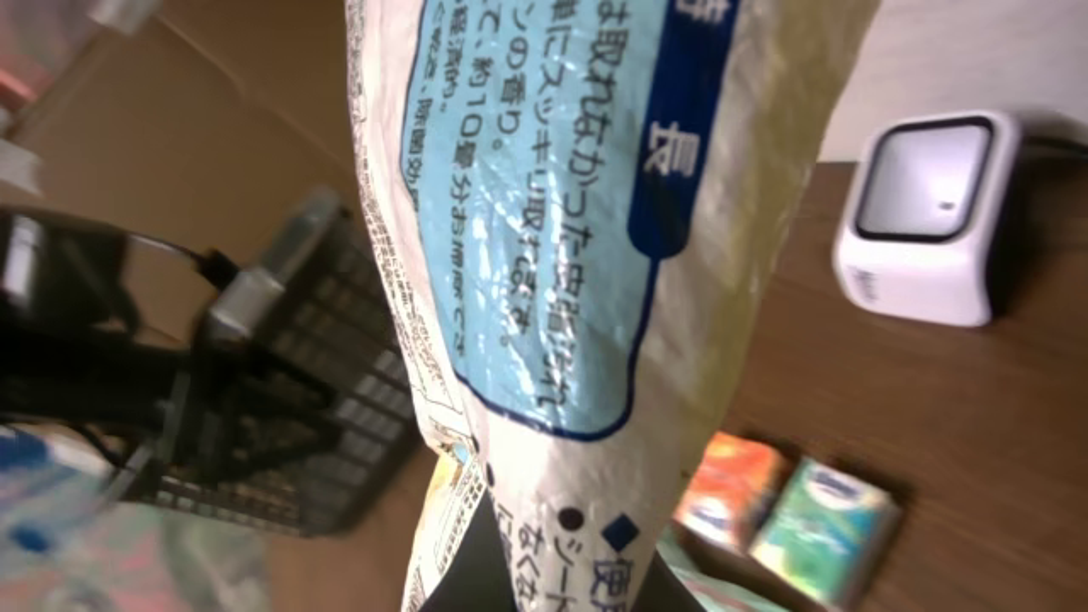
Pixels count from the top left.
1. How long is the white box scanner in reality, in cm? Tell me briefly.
The true length of the white box scanner, not its pixel size, is 13.4cm.
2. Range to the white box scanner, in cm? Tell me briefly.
Looking through the camera, the white box scanner is about 35.6cm away.
